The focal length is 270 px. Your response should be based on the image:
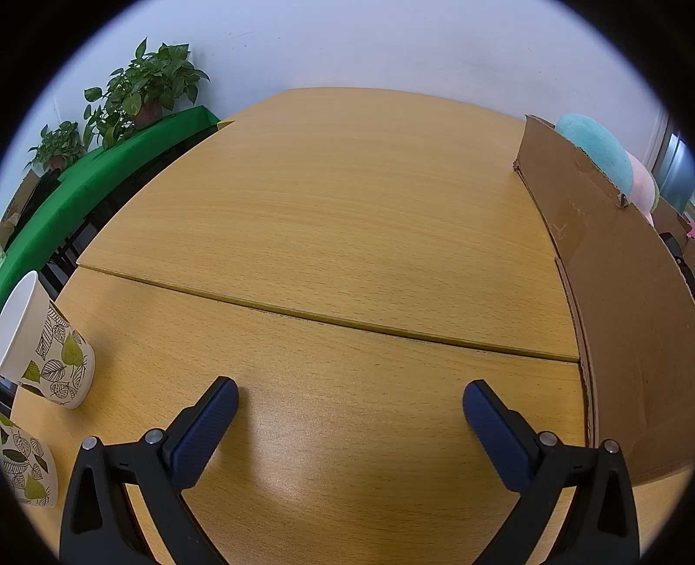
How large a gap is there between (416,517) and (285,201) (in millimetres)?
218

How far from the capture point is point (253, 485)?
0.284ft

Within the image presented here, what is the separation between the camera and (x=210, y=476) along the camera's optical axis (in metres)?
0.086

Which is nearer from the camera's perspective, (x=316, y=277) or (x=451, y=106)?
(x=316, y=277)

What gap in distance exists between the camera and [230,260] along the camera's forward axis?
0.523 feet

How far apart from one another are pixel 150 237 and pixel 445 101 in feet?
2.307

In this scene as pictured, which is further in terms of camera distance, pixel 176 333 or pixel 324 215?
pixel 324 215

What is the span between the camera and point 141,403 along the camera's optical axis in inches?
4.06

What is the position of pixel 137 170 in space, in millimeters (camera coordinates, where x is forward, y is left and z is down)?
(530, 626, -385)

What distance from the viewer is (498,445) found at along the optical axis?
0.230 ft

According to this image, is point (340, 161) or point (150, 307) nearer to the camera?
point (150, 307)

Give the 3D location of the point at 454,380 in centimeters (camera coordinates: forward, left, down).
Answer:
(11.5, -4.9, 3.7)

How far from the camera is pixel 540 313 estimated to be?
13.4cm

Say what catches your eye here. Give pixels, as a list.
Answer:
- teal plush (595, 148)
- cardboard box (609, 305)

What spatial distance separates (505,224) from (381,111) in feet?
1.142

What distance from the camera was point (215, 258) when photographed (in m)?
0.161

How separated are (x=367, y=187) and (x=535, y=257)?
146 millimetres

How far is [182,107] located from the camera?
2.045 feet
